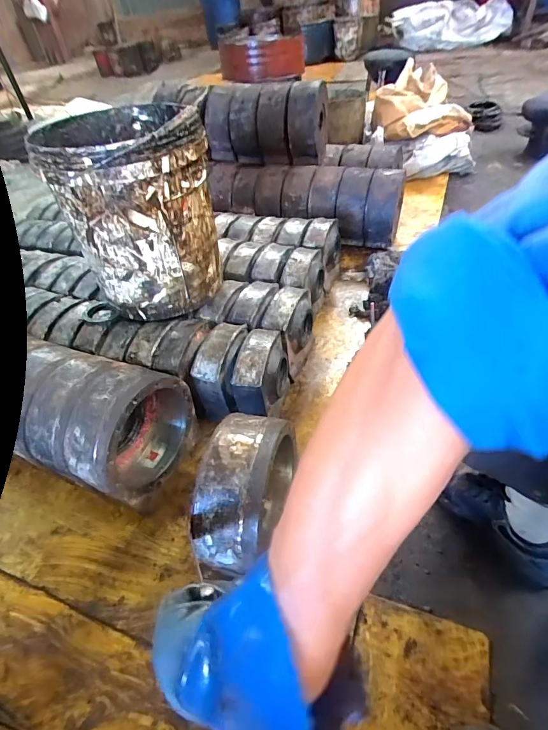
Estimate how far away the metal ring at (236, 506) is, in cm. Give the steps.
Endpoints: (259, 415), (208, 580)
Actual span ≈ 25.8 cm
Apparent span = sqrt((259 - 208)^2 + (580 - 415)^2) = 173 px
Focal length ≈ 390 px
Depth = focal length * actual span / apparent span = 390 * 25.8 / 173 = 58.2 cm
